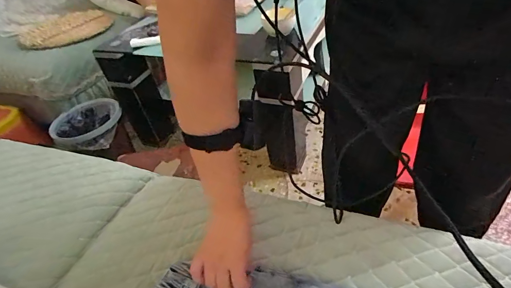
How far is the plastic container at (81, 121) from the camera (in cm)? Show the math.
Edge pixels: (50, 125), (118, 125)
True size ≈ 26.4 cm
Apparent size = 118 - 50 = 68 px
Focal length ≈ 310 px
Distance = focal length · true size / apparent size = 310 · 26.4 / 68 = 120.4 cm
